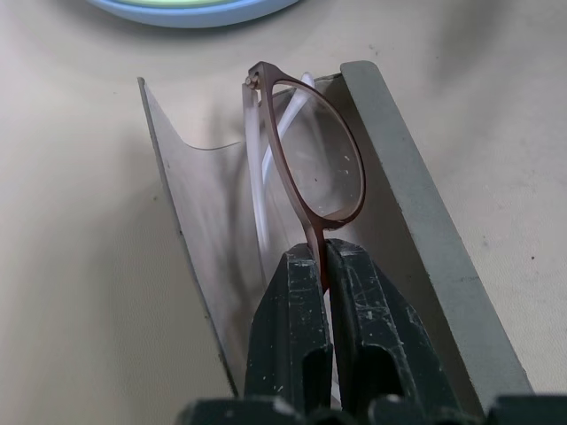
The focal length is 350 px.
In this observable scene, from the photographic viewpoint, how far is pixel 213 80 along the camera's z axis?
0.175m

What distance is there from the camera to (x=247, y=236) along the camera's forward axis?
135mm

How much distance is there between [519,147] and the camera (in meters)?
0.156

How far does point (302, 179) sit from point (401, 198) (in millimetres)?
43

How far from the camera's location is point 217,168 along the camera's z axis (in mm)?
155

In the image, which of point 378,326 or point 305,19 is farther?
point 305,19

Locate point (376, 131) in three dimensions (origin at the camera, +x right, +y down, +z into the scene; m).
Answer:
(0.034, -0.031, 0.130)

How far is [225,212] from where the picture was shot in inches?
5.48

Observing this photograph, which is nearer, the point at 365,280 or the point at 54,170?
the point at 365,280

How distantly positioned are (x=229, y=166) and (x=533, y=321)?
14.0cm

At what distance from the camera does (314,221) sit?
10.9 cm

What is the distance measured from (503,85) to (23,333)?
245 mm

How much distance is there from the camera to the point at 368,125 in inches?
5.19

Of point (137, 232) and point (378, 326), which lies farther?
point (137, 232)

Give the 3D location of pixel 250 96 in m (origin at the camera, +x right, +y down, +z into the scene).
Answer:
(-0.014, -0.051, 0.150)

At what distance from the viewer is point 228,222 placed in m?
0.137
